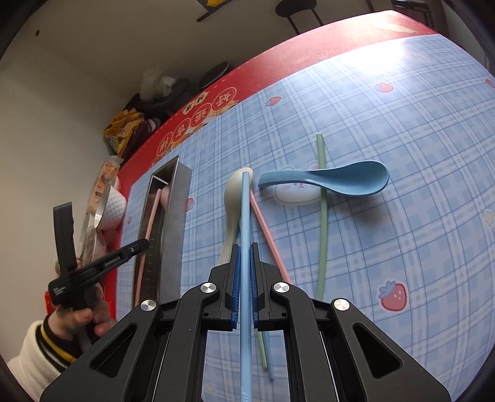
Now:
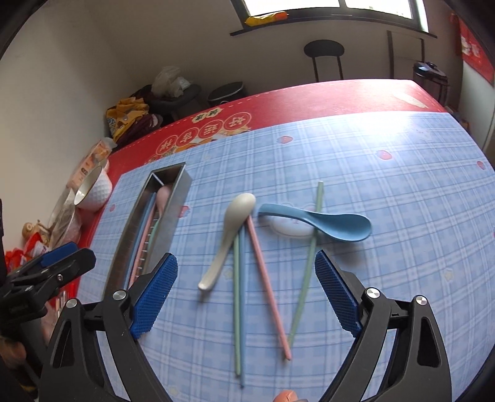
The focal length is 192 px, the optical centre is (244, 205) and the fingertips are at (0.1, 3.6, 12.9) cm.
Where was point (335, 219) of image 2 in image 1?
[344, 172]
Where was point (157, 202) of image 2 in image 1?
[162, 202]
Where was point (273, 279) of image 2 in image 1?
[286, 257]
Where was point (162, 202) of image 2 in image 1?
[165, 201]
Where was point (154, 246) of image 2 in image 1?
[164, 247]
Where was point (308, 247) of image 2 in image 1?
[320, 212]
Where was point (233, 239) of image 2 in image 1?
[237, 220]
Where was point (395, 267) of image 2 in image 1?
[427, 217]
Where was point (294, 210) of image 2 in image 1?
[296, 172]
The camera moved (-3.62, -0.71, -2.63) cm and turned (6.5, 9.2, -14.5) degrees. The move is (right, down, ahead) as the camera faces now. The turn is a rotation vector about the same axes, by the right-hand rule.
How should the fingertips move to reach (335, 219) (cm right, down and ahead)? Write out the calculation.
Same point in image 1: (344, 172)
Lens distortion: noticeable, but triangulation still works here
With the camera's turn undone = (344, 172) rotated by (-6.5, -9.2, 14.5) degrees = (309, 216)
Parallax in x = 309 - 335 = -26 px
Pixels from centre = 309 - 244 = 65 px
Depth = (focal length * move right - pixels from centre * move ahead) / parallax = (192 * (-3.62) - 65 * (-2.63)) / (-26) = (-695.04 - (-170.95)) / (-26) = -524.09 / (-26) = 20.2 cm
Right of the camera: about 10.5 cm
Down from the camera: about 1.6 cm
From the fingertips = (right, down, depth) - fingertips = (10.5, 1.6, 20.2) - (0.1, 3.6, 12.9) = (10.4, -2.0, 7.3) cm
Would closing now pinch that exact spot? no
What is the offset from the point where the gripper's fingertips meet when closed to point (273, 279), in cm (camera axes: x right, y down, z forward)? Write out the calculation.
Same point in image 1: (286, 257)
Lens distortion: small
With the camera's turn undone = (286, 257) rotated by (-6.5, -9.2, 14.5) degrees = (238, 285)
Parallax in x = 238 - 273 = -35 px
Pixels from centre = 238 - 244 = -6 px
Depth = (focal length * move right - pixels from centre * move ahead) / parallax = (192 * (-3.62) - (-6) * (-2.63)) / (-35) = (-695.04 - 15.78) / (-35) = -710.82 / (-35) = 20.3 cm
Right of the camera: about 3.3 cm
Down from the camera: about 8.4 cm
From the fingertips = (right, down, depth) - fingertips = (3.3, 8.4, 20.3) - (0.1, 3.6, 12.9) = (3.2, 4.8, 7.4) cm
Would closing now pinch that exact spot? no
